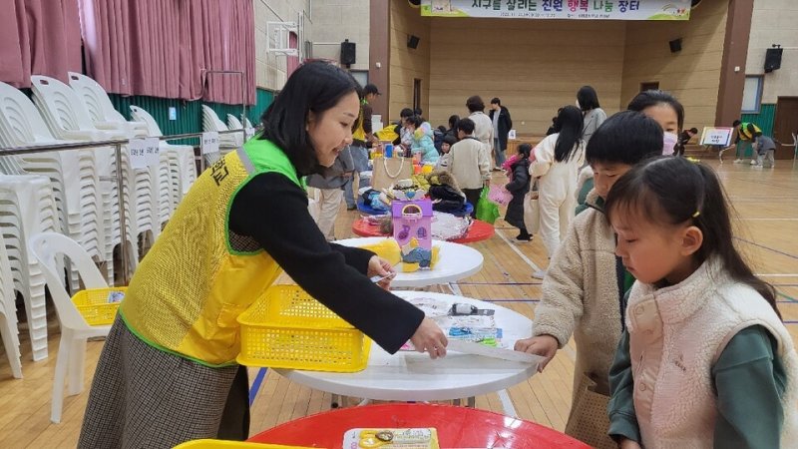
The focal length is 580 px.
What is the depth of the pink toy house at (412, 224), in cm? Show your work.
Edge pixels: (403, 200), (403, 250)
Physical size ≈ 19.6 cm
Size in the image = 250 - 200 = 50 px
Distance = focal length · physical size / size in the image = 580 · 19.6 / 50 = 227.4 cm
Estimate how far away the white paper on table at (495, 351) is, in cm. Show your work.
Edge pixels: (448, 344), (544, 360)
Physical size ≈ 22.4 cm
Size in the image = √((544 - 448)² + (360 - 344)²) = 97 px
Distance = focal length · physical size / size in the image = 580 · 22.4 / 97 = 133.9 cm
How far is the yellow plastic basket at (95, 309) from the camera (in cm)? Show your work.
Edge pixels: (70, 299), (123, 299)
Physical size ≈ 22.7 cm
Size in the image = 123 - 70 = 53 px
Distance = focal length · physical size / size in the image = 580 · 22.7 / 53 = 248.4 cm
